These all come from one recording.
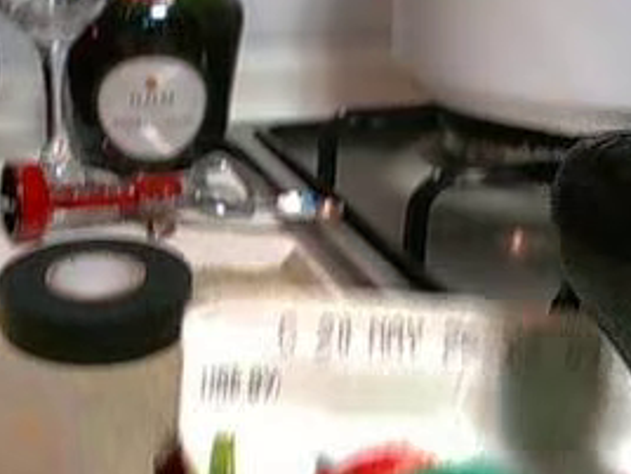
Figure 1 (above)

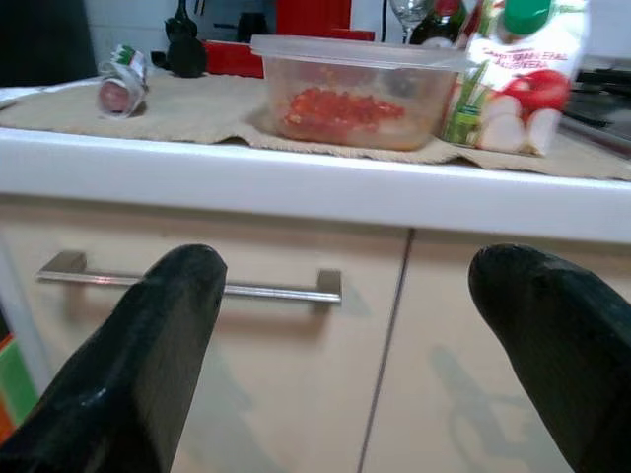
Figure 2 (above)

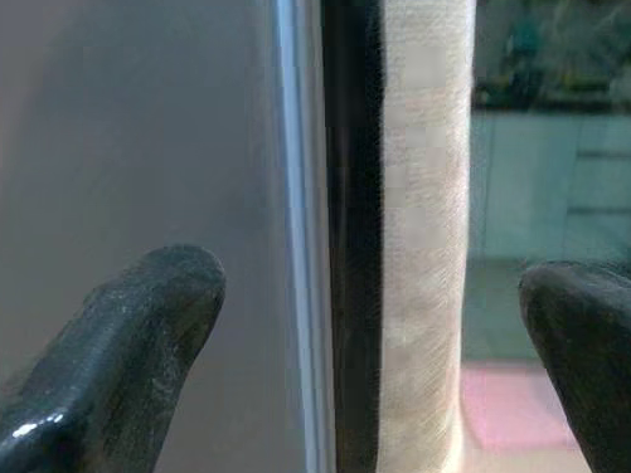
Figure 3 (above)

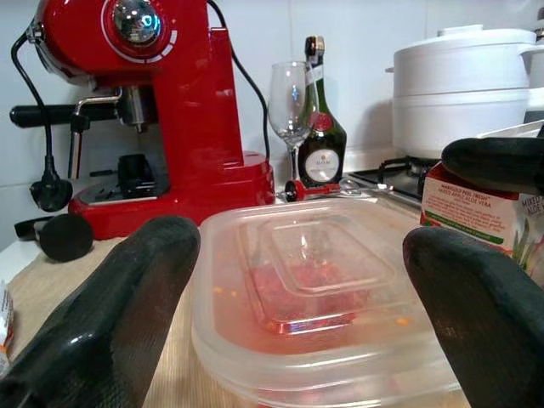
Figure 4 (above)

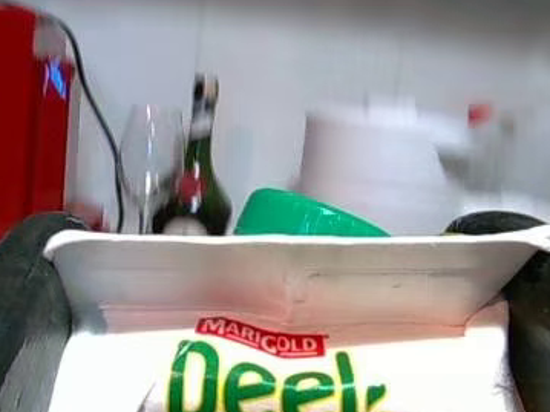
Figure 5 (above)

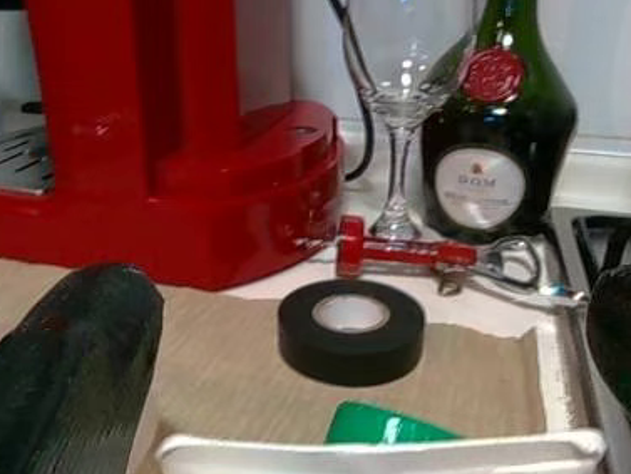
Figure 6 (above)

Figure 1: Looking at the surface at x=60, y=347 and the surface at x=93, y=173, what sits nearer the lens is the surface at x=60, y=347.
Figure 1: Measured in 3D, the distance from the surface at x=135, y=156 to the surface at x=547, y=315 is 0.391m.
